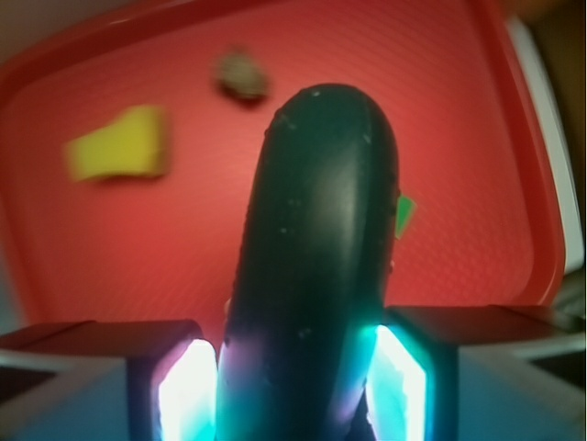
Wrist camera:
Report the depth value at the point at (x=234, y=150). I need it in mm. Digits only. 211
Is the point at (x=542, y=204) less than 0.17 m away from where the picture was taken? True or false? False
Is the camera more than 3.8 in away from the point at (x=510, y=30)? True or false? True
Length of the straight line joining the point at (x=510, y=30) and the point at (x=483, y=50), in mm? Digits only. 26
